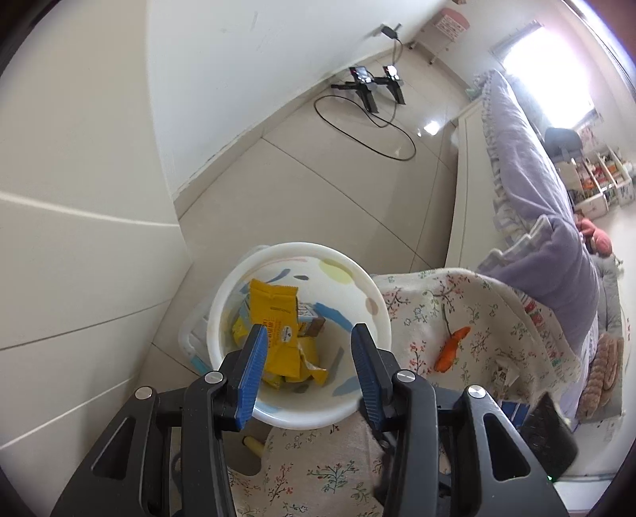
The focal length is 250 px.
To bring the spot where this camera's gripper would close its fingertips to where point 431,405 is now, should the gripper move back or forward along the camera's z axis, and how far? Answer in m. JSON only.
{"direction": "back", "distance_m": 0.072}

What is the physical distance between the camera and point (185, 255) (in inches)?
15.68

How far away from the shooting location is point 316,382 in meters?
0.28

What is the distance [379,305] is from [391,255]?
0.46 meters

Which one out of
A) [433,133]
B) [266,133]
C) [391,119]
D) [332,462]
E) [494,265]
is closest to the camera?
[332,462]

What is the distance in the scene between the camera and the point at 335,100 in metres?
0.78

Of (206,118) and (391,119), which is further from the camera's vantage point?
(391,119)

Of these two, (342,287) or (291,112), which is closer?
(342,287)

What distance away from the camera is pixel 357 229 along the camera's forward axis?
0.66 m

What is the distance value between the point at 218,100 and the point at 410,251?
0.65 metres

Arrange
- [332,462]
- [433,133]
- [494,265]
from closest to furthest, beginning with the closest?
[332,462] < [494,265] < [433,133]

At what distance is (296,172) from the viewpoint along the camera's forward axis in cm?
62.8

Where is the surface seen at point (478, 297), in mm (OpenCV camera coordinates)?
(235, 42, 285)

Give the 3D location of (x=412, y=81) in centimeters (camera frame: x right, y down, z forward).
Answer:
(66.6, -122.8, 115.8)

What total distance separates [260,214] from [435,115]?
126.5cm

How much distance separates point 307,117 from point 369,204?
35.8 centimetres

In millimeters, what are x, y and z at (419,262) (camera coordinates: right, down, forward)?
(338, -18, 718)

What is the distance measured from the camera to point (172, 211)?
0.811 ft

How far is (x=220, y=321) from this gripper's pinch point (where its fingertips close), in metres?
0.11

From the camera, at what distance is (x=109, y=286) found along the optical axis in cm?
17.2

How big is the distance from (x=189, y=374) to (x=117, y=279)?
0.32 meters

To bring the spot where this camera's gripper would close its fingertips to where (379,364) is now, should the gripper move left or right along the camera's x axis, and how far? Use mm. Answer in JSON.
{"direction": "right", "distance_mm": 25}

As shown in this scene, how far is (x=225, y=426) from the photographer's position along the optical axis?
62mm

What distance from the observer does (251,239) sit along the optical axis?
53.9 cm

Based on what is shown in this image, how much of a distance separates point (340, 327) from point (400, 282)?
0.346ft

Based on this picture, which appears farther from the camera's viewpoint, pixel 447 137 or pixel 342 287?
pixel 447 137

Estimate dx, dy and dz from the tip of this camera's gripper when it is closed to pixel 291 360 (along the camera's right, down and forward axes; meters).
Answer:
(-0.025, 0.079, 0.152)
